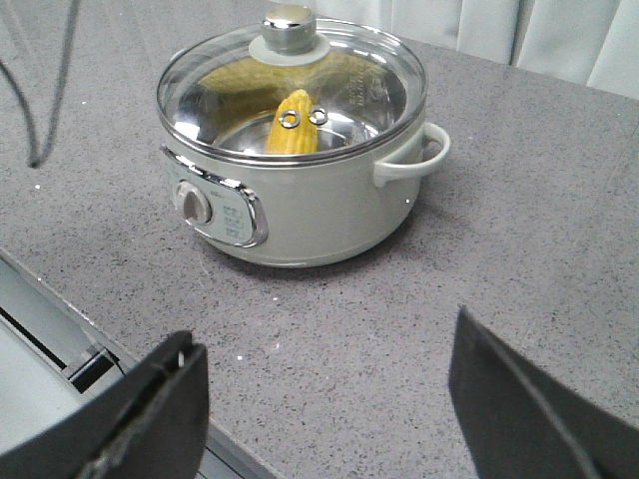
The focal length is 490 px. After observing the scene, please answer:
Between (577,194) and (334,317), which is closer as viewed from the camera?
(334,317)

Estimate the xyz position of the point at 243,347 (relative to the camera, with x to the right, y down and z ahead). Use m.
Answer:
(-0.060, 0.098, 0.404)

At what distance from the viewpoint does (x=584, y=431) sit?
70 mm

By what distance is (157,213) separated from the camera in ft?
1.719

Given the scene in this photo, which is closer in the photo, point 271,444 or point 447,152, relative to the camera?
point 271,444

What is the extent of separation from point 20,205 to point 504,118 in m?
0.578

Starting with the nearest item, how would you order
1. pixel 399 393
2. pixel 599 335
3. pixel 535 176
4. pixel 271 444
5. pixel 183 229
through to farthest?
pixel 271 444
pixel 399 393
pixel 599 335
pixel 183 229
pixel 535 176

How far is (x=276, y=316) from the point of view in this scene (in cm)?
42.4

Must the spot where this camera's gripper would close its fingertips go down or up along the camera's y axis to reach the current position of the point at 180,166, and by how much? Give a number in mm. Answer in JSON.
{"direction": "up", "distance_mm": 82}

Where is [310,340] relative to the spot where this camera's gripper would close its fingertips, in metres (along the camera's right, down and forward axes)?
(-0.008, 0.061, 0.290)

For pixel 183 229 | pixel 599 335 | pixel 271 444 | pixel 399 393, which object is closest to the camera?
pixel 271 444

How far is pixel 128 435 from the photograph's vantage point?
7.5 cm

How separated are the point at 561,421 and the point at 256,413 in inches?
12.68

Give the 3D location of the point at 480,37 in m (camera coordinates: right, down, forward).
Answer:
(0.238, -0.276, 0.717)

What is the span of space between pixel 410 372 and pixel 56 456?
1.130ft

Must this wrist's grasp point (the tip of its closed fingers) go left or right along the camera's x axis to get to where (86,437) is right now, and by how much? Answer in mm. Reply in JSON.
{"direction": "left", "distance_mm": 36}

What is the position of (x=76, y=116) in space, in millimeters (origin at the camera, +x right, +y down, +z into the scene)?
(-323, -150, 666)

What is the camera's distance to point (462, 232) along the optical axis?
48.7 cm

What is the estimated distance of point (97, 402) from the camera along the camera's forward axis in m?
0.083

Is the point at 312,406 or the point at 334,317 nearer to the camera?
the point at 312,406

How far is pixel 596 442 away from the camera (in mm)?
67

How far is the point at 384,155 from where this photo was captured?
1.244 feet

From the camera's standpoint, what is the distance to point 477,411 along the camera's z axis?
0.324 feet

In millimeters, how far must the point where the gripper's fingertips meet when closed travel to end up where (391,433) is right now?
266

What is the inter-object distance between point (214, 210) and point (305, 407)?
16.8cm

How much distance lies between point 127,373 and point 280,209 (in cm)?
29.1
